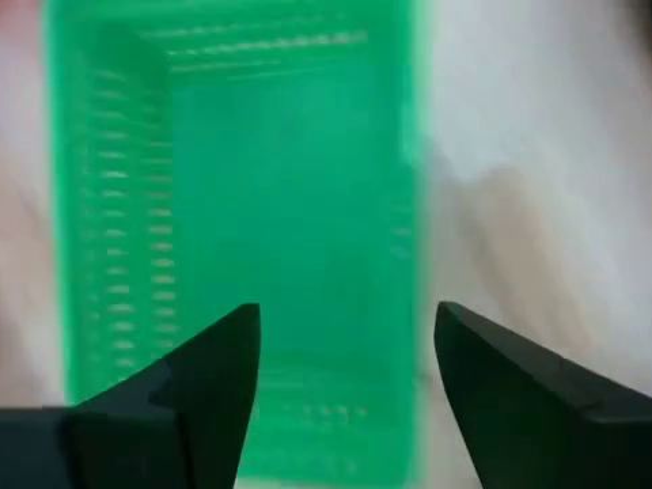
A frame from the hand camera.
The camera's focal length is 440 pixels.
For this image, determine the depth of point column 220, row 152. About 207 mm.
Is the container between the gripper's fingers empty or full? Empty
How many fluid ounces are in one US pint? 16 fluid ounces
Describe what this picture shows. A blurry view from above of a green plastic basket with slotted sides on a pale surface, with two dark gripper fingers at the bottom of the frame.
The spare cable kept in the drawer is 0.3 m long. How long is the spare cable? 0.3 m
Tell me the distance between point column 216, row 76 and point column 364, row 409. About 171 mm.
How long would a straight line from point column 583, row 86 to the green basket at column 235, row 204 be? About 164 mm.
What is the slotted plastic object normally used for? Holding or storing small items
